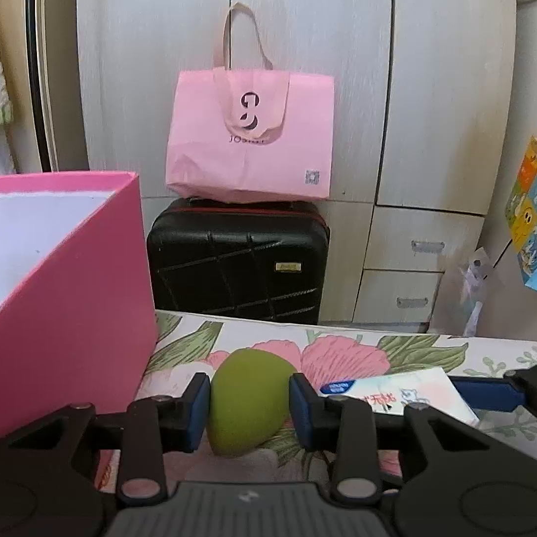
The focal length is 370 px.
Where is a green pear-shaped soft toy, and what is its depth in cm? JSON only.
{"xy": [248, 408], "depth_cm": 14.8}
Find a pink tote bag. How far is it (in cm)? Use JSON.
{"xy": [251, 134], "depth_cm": 65.3}
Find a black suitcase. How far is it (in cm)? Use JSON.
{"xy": [215, 257], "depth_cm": 68.6}
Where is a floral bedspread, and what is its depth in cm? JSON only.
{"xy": [193, 344], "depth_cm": 23.4}
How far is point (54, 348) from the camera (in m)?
0.113
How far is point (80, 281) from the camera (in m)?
0.128
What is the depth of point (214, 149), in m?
0.663
